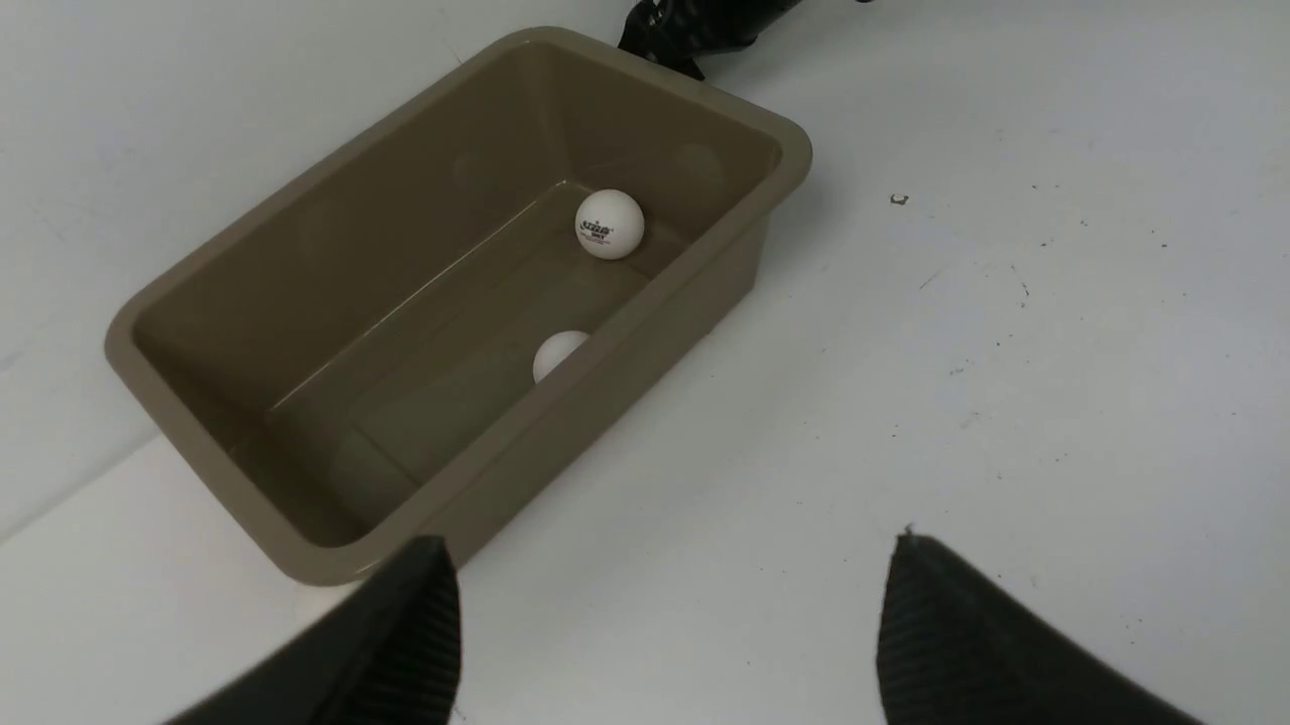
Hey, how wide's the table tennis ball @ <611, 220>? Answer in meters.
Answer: 0.039
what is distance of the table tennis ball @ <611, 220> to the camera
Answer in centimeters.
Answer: 50.9
